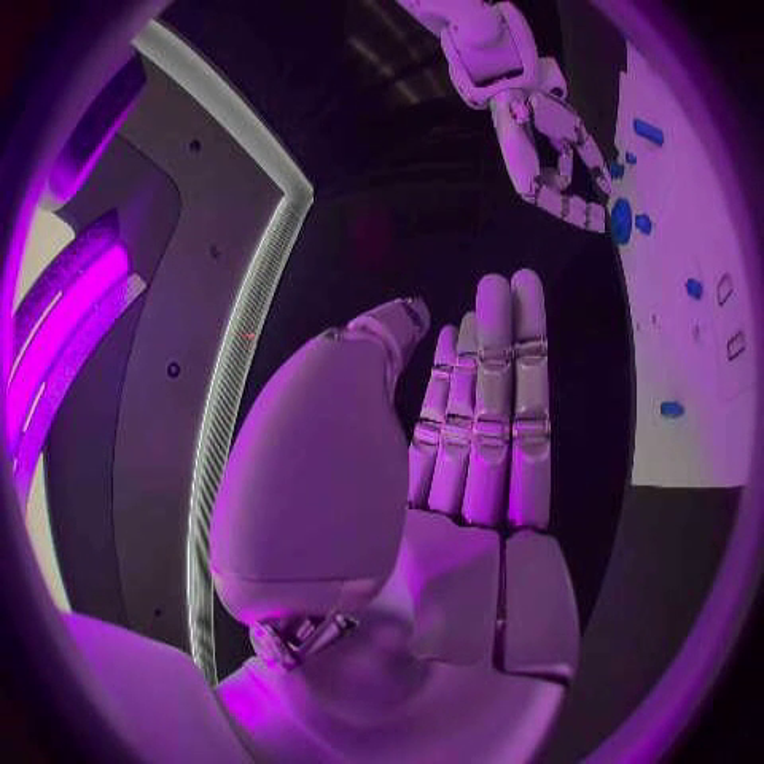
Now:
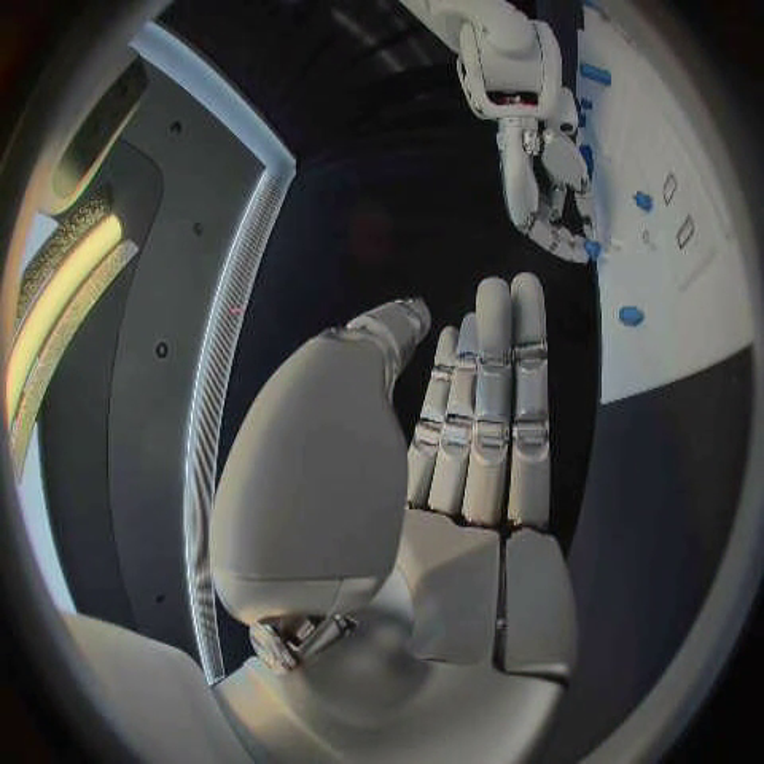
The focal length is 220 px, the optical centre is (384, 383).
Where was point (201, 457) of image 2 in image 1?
[208, 481]
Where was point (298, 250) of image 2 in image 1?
[314, 281]
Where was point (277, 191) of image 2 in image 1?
[295, 219]
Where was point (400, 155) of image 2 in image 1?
[418, 188]
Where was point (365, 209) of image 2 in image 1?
[382, 243]
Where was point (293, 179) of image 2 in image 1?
[311, 207]
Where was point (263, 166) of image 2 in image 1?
[281, 192]
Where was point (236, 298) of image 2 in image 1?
[250, 323]
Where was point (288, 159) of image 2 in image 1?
[306, 187]
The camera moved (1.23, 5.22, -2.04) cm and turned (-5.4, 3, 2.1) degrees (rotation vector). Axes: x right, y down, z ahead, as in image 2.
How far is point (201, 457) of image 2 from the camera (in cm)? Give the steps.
Same point in image 1: (208, 481)
Lens distortion: too large to triangulate
Depth ≈ 105.6 cm
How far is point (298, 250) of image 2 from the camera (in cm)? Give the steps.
Same point in image 1: (314, 281)
Lens distortion: too large to triangulate
Depth ≈ 110.0 cm
